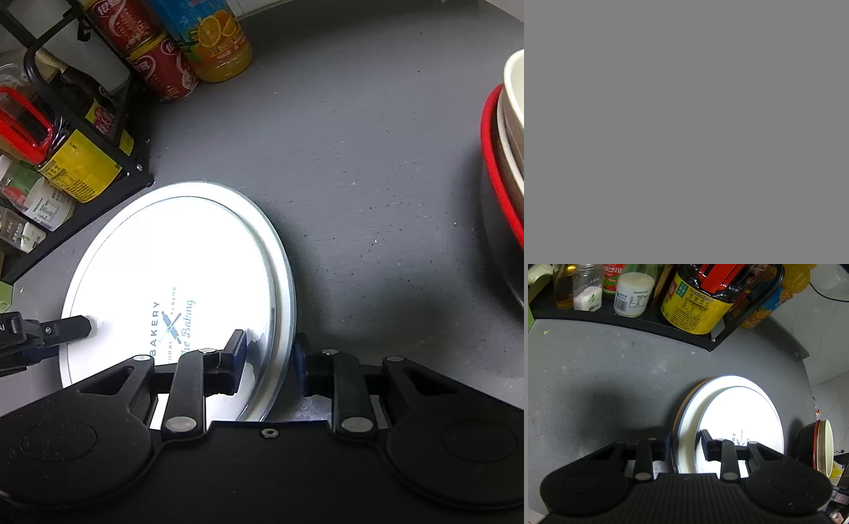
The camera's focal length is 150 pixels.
Query: Tell me the distance between the point at (628,323) and the wider plate @ (694,408). Give it in centimetres. Use a full sentence.
Result: A string stretched from the point at (628,323) to the wider plate @ (694,408) would measure 16 centimeters.
Query: Which is farther away in this picture, the wider plate @ (694,408) or the rack @ (628,322)? Use a full sentence.
Result: Of the two, the wider plate @ (694,408) and the rack @ (628,322), the farther is the rack.
Query: Less than 33 centimeters from the camera: is that where the point at (628,323) is?
Result: yep
Query: I want to know how far the point at (763,322) is from the camera. Give it in centimetres. Use a full sentence.
Result: The photo places the point at (763,322) at a depth of 40 centimeters.
Query: please estimate depth for the point at (617,489)
Give it in centimetres. Use a full sentence.
Result: The range from the camera to the point at (617,489) is 5 centimeters.
Query: Now determine: the point at (690,339) or the point at (728,426), which is farther from the camera? Use a full sentence.
Result: Between the point at (690,339) and the point at (728,426), the greater distance from the camera belongs to the point at (690,339).
Query: How much deeper does the point at (760,343) sit in the image than the point at (680,404) in centimetres? Use a full sentence.
Result: Along the viewing axis, the point at (760,343) lies beyond the point at (680,404) by 16 centimeters.
Query: Straight-line distance, the rack @ (628,322) to the point at (680,404) in centimetres? Use a full sentence.
Result: A straight line from the rack @ (628,322) to the point at (680,404) would be 15 centimeters long.
